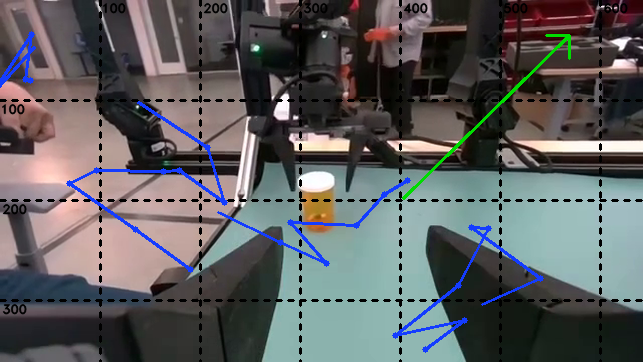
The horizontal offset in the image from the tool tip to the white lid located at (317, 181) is 2 cm to the left.
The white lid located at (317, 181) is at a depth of 40 cm.
